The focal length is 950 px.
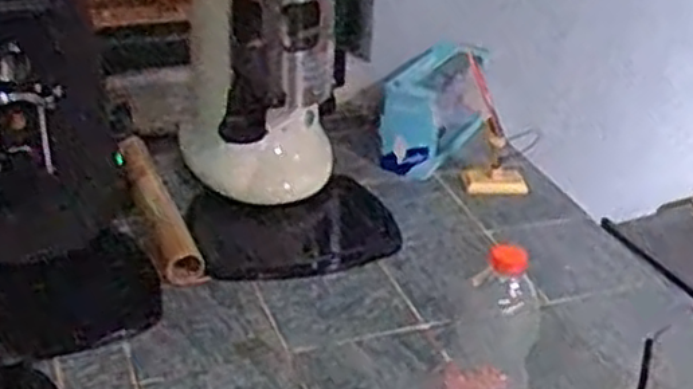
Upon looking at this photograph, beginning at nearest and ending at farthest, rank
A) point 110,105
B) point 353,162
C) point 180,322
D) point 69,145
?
point 180,322 < point 69,145 < point 110,105 < point 353,162

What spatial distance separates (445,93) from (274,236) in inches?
13.19

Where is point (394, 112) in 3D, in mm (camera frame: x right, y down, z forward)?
(66, -114, 1307)

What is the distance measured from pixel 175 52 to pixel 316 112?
1.012 feet

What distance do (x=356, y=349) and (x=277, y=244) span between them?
296 millimetres

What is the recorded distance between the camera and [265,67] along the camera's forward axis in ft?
3.583

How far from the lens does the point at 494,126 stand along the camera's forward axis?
126.9 cm

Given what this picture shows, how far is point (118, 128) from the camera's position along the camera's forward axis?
4.109 feet

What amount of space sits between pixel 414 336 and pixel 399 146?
35.9 centimetres

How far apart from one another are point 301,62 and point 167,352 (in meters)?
0.361

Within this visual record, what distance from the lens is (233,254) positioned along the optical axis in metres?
1.242

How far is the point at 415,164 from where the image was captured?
1.314 metres

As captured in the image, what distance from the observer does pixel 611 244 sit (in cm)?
122.2

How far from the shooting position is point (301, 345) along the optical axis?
39.01 inches

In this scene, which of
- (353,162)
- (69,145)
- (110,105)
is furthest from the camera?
(353,162)

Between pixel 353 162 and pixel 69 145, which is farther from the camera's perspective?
pixel 353 162

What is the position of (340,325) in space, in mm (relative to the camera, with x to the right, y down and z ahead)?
(-7, 140, 1025)

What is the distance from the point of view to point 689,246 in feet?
5.798

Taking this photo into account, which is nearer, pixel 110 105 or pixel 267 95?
pixel 267 95

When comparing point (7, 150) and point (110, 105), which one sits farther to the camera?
point (110, 105)

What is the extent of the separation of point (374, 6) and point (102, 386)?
2.666 feet

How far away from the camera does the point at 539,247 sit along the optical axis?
1.168 metres

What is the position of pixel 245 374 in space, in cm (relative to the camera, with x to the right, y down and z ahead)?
(-10.0, 17.9, 95.1)
